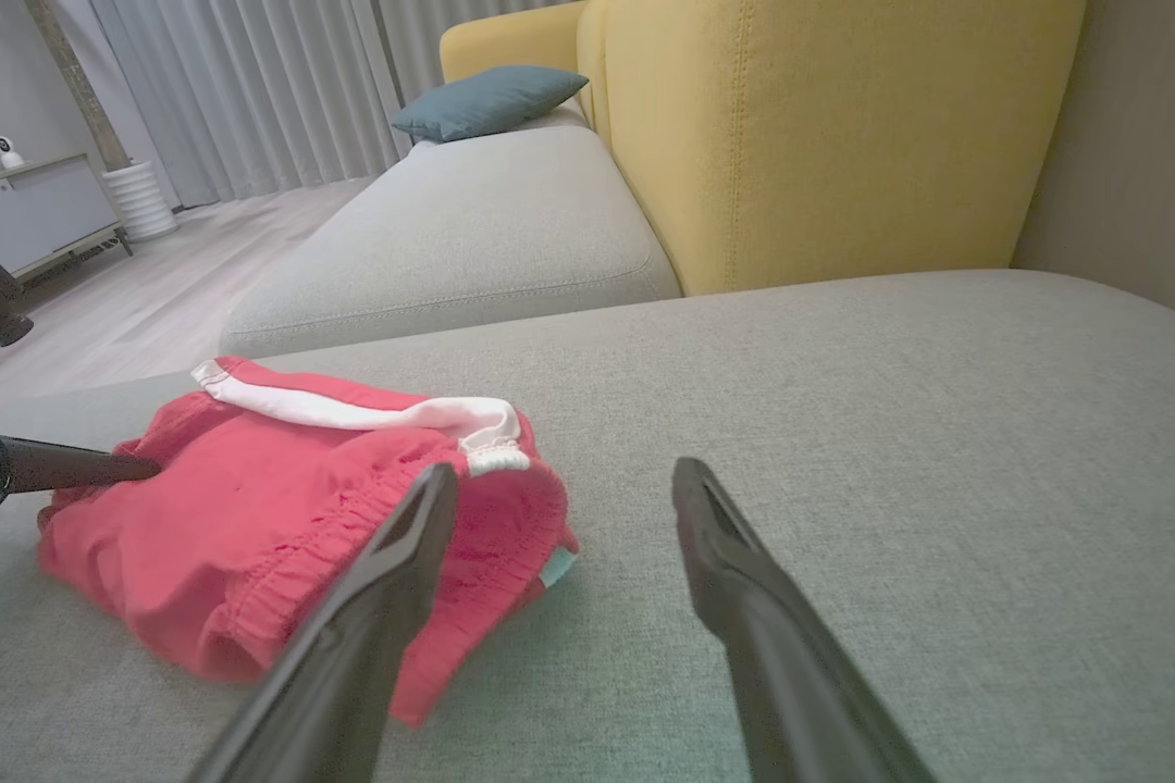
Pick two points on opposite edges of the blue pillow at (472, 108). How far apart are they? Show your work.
Real size ≈ 56.2 cm
Edge pixels: (403, 132), (575, 73)
Size in the image = √((575 - 403)² + (132 - 73)²) = 182 px
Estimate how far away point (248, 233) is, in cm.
264.2
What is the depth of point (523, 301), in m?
0.593
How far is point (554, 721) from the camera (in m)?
0.169
